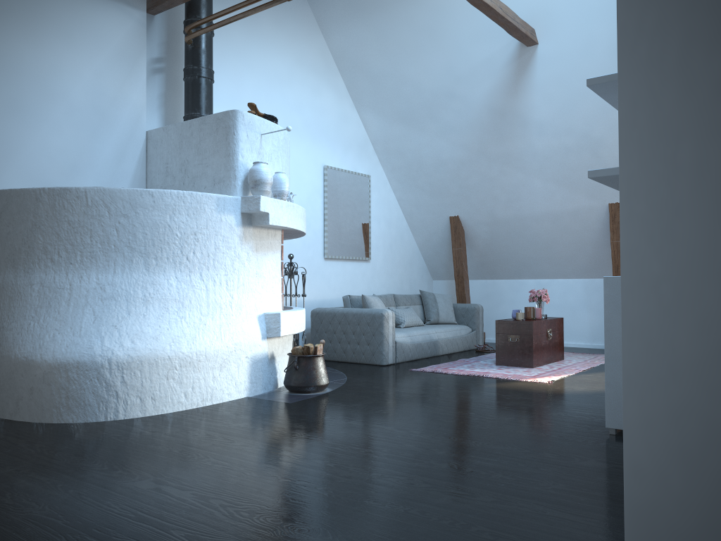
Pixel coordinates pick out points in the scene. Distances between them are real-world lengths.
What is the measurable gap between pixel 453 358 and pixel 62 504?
539 cm

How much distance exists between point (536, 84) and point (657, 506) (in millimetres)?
6309

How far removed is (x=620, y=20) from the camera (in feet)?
5.66

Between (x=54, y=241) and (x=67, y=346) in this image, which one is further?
(x=54, y=241)

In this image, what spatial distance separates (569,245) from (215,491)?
22.2ft

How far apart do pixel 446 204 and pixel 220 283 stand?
4.80 metres

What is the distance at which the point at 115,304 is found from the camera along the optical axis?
14.3ft

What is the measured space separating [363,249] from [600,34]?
3.88 metres

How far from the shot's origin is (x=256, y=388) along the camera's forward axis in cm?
505

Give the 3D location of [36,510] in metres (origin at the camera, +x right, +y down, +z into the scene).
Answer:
(-1.27, 0.94, 2.45)

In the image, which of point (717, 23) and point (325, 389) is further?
point (325, 389)

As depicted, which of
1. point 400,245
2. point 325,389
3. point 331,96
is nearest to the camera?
point 325,389

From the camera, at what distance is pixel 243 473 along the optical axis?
115 inches

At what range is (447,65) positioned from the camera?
7479mm

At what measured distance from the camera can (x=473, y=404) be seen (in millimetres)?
4561

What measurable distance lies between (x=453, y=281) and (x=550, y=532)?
774 cm

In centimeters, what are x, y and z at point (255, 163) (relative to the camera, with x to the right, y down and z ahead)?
(-84, -86, 504)

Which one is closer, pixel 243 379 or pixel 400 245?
pixel 243 379

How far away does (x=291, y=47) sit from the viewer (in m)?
7.57

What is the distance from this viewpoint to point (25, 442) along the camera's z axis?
3.53 metres

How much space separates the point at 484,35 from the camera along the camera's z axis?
703 cm

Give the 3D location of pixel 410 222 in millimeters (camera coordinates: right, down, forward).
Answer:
(764, -732, 9472)

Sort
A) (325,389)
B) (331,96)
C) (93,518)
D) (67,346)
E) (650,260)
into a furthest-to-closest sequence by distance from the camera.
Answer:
1. (331,96)
2. (325,389)
3. (67,346)
4. (93,518)
5. (650,260)
